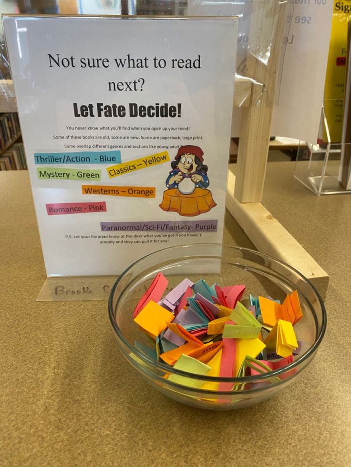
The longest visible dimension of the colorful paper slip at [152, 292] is 5 centimeters.
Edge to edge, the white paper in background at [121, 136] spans 20 centimeters.
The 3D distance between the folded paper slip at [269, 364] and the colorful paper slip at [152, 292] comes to 13 centimeters.
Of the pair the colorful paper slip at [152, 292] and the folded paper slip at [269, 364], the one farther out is the colorful paper slip.
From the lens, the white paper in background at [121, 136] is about 53 centimeters away.
